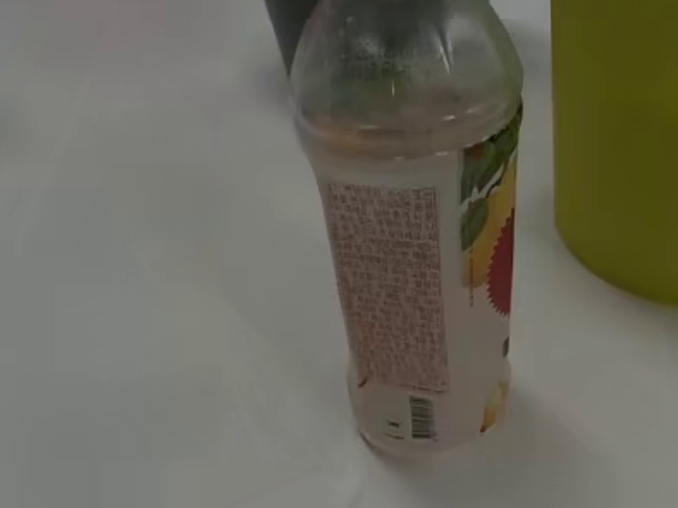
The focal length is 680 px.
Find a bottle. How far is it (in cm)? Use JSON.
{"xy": [408, 111], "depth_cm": 16.9}
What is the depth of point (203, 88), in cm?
55.2
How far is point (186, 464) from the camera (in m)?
0.277
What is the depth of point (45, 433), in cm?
29.1
